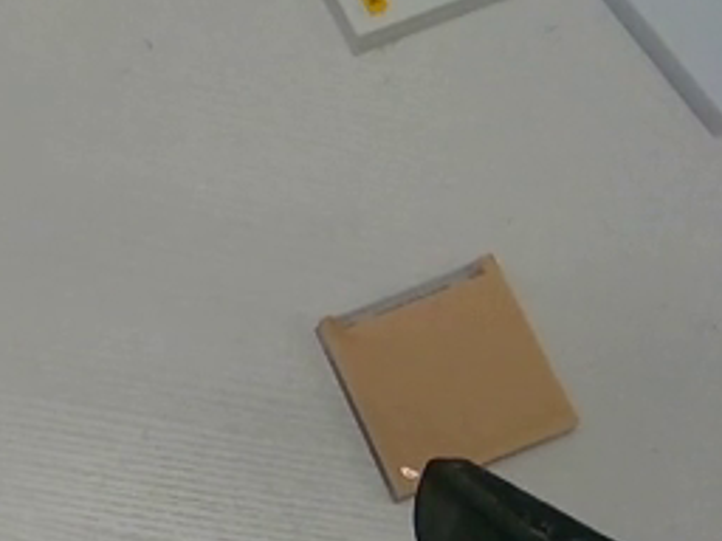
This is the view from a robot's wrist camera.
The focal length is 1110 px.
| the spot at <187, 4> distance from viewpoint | 43.4 centimetres |
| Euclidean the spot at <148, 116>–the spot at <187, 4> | 5.1 centimetres |
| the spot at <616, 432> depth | 39.6 centimetres |
